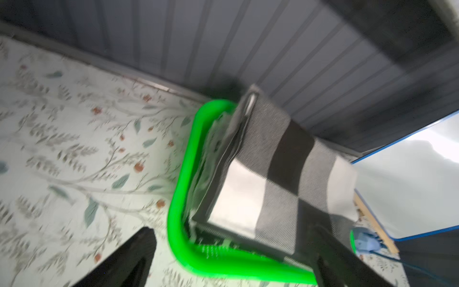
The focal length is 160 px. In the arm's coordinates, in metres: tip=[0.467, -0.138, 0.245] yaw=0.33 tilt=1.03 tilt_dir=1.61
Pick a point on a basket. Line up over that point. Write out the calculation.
Basket: at (208, 260)
Going straight down, the gripper lands at: (183, 235)
Error right in the picture ≈ 0.035 m
Error up in the picture ≈ -0.027 m
Picture right, in the arm's axes = (cos(yaw), sin(yaw)) = (cos(0.33), sin(0.33)) = (0.946, 0.324)
Picture up, in the arm's axes = (-sin(yaw), cos(yaw)) = (-0.324, 0.946)
Move = error right × picture right + error up × picture up = 0.035 × (0.946, 0.324) + (-0.027) × (-0.324, 0.946) = (0.042, -0.014) m
Target = tip + move = (0.467, -0.138) + (0.042, -0.014) = (0.509, -0.152) m
Length of the move = √(0.042² + (-0.014)²) = 0.044 m
Already lined up (within 0.02 m)? 0.044 ≥ 0.02, so no
